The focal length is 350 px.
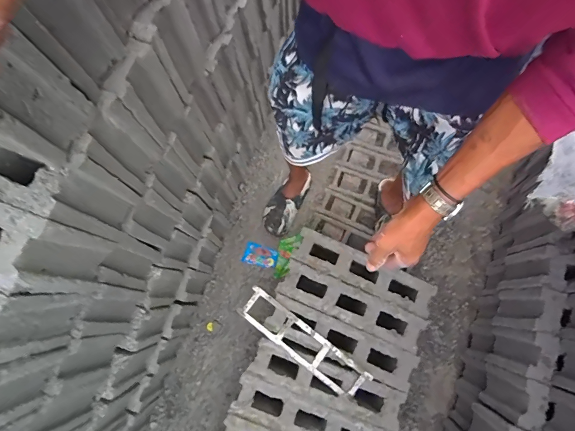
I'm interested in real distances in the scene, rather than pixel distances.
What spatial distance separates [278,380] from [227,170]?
0.63 m

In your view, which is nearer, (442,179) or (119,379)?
(442,179)

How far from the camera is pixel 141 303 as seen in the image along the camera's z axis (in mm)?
825

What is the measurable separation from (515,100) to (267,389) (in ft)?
2.74

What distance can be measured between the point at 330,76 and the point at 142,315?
0.68m

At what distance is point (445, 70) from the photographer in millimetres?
477

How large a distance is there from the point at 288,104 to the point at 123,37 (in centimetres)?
29.4

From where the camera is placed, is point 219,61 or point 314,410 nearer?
point 219,61

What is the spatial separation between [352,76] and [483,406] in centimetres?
81.9

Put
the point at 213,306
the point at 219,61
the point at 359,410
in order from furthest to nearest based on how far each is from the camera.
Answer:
the point at 213,306, the point at 359,410, the point at 219,61

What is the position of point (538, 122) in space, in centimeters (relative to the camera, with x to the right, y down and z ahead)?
(25.5, -9.5, 34.0)

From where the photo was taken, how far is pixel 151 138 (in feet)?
2.11

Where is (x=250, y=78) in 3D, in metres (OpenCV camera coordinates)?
(-0.108, -0.407, 1.029)

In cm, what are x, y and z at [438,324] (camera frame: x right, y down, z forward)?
(51.4, 37.1, 115.5)

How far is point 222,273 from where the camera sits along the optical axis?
1.25 meters

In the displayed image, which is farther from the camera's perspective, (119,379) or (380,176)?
(380,176)

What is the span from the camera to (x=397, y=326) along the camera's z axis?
93.4cm

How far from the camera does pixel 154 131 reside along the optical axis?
0.64 m

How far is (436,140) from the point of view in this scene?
0.60 m

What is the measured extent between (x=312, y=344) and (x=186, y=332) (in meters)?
0.50

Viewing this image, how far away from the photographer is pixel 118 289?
0.70m

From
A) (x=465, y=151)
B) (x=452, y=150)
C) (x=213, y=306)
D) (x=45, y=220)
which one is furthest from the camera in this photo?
(x=213, y=306)

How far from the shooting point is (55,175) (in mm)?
471
